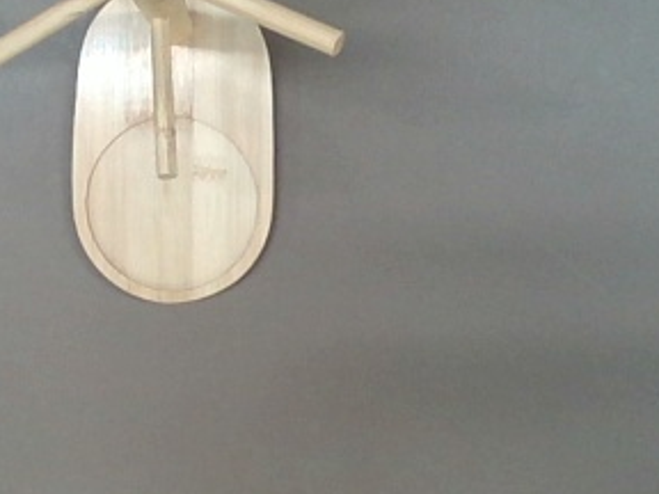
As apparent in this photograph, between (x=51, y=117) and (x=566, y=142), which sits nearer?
(x=51, y=117)

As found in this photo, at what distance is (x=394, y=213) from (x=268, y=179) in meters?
0.091

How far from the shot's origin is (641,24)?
630 millimetres

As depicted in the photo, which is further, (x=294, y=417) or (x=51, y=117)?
(x=294, y=417)

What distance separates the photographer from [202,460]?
2.080ft

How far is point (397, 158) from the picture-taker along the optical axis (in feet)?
2.043

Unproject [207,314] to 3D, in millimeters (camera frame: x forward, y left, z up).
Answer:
(621, 87, -47)

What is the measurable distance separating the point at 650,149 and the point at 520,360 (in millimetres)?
168

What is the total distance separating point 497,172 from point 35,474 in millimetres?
392

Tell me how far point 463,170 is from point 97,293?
26.7 cm

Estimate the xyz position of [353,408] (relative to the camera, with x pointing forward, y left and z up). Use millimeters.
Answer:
(642, -15, -115)

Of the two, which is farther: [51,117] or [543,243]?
[543,243]

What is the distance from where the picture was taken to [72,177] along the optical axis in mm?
596

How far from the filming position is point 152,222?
59.7 cm

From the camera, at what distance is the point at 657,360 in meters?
0.663

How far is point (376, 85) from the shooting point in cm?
61.5

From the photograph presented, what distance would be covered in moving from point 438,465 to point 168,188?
0.277 meters

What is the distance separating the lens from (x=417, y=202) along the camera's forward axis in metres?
0.628

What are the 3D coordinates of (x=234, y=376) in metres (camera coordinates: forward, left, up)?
(0.629, 0.069, -0.092)

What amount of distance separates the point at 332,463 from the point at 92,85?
0.316m

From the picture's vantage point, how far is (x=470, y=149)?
0.628 metres
